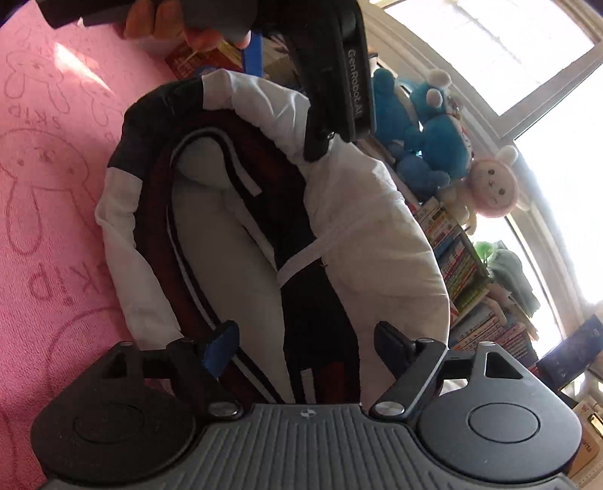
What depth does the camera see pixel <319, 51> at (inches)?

4.9 in

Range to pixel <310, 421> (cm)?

5.4 cm

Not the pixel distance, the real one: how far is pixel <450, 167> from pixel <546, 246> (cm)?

42.1 cm

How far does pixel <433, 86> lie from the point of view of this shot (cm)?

49.5 cm

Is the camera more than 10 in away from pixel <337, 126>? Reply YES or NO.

NO

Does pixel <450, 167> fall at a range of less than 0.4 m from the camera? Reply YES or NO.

NO

